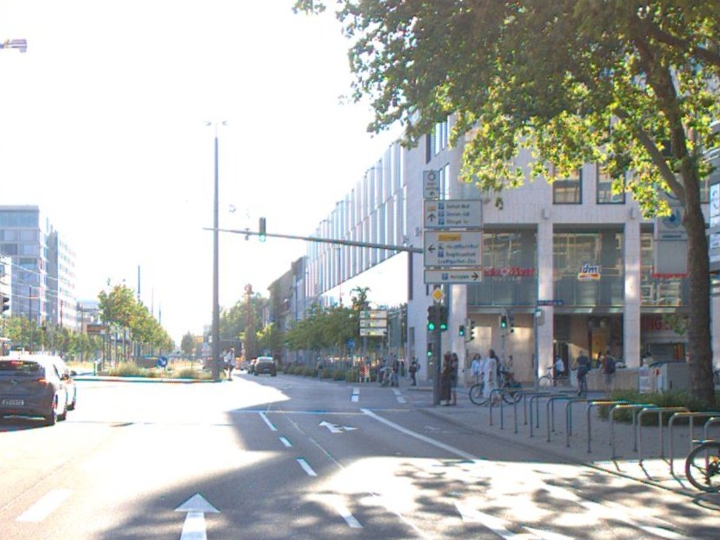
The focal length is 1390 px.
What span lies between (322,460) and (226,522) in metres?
8.77

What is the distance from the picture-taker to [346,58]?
2531cm

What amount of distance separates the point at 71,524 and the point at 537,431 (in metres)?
19.9

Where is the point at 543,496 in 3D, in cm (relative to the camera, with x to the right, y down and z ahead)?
(227, 270, 1746)

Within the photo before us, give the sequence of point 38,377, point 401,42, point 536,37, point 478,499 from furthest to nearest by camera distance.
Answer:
point 38,377
point 401,42
point 536,37
point 478,499

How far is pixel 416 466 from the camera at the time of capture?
21.6 metres

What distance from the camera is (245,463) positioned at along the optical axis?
20869mm

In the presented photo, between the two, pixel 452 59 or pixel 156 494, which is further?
pixel 452 59

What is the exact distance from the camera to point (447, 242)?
48501 millimetres

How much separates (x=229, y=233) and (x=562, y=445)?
2279cm

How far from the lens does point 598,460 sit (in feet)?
78.2

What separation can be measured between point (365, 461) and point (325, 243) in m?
26.3

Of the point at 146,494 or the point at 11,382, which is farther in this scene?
the point at 11,382

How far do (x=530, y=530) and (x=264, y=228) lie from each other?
34684 mm

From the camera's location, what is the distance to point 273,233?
159 feet

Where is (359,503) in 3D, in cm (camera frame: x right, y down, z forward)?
(0, 249, 1549)

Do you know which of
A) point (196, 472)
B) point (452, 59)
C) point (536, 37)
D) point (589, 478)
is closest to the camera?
point (196, 472)

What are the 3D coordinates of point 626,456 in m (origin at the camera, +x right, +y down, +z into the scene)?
(4.60, 3.08, 24.41)

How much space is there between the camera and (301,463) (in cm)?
2096

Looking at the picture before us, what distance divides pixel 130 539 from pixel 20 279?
37.0m

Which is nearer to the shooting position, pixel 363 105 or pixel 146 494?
pixel 146 494

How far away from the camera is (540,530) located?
13.6 meters

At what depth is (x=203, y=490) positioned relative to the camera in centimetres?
1633
